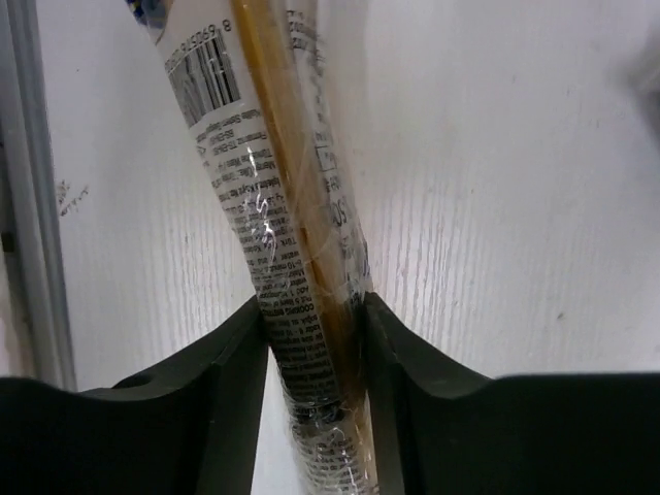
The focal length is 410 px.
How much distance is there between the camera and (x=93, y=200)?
0.164 meters

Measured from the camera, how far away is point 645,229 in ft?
0.542

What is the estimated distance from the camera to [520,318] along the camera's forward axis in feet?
0.569

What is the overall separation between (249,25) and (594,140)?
0.137 metres

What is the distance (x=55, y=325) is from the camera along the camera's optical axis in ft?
0.577

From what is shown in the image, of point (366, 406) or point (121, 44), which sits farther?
point (121, 44)

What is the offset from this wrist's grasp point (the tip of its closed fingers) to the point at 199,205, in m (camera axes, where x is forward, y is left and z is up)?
(0.015, 0.048, 0.037)

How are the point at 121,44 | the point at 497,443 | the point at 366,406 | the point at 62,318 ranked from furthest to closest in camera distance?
1. the point at 62,318
2. the point at 121,44
3. the point at 366,406
4. the point at 497,443

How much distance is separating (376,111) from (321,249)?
0.071 meters

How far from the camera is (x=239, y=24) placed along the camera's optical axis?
3.87 inches

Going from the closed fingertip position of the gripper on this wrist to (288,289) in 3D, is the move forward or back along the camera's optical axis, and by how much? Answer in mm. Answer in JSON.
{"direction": "back", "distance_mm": 35}

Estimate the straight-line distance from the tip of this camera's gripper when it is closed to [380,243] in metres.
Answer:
0.038

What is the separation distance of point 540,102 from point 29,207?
0.208 meters

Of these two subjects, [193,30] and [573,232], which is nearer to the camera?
[193,30]

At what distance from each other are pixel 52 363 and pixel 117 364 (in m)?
0.030

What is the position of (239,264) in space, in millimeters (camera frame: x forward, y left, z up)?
(170, 38, -6)

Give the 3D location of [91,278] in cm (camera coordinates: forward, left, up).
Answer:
(17.1, 10.2, -1.2)

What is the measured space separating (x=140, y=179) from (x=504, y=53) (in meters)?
0.149

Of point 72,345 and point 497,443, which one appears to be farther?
point 72,345

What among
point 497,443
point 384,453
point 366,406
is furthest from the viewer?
point 366,406

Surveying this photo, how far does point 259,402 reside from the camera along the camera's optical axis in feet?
0.384

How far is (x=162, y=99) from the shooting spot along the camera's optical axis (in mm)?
156

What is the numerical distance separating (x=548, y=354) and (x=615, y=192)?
0.073 metres

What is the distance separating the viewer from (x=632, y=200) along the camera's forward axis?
0.163 m

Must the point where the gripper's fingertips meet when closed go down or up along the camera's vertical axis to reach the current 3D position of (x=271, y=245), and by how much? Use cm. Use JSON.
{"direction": "up", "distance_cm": 2.0}

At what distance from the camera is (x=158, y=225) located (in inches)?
6.54

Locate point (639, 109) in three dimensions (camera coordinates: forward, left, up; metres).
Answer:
(0.155, -0.119, 0.054)
